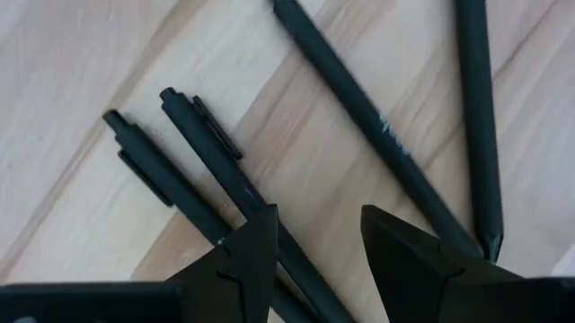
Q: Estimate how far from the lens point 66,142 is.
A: Looks like 100 millimetres.
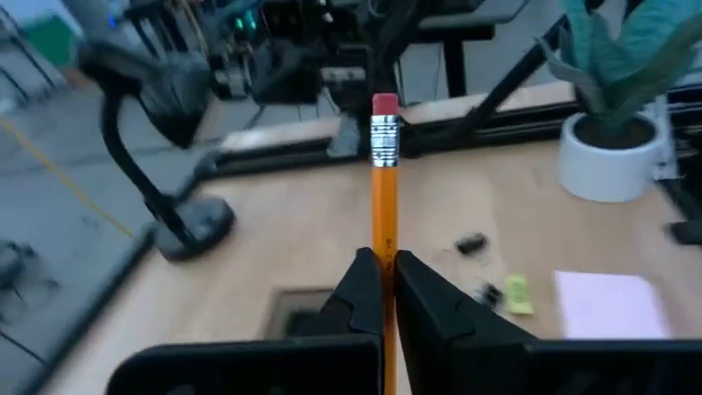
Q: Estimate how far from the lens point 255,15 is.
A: Looks like 372 millimetres.
